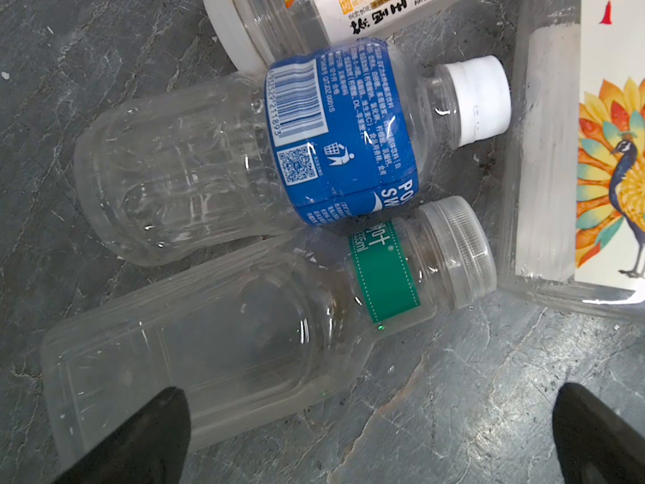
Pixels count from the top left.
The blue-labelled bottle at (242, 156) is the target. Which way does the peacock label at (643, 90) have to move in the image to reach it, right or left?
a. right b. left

b

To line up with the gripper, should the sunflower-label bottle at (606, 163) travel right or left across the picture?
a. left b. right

a

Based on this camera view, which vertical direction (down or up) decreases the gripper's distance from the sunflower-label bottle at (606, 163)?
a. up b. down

a

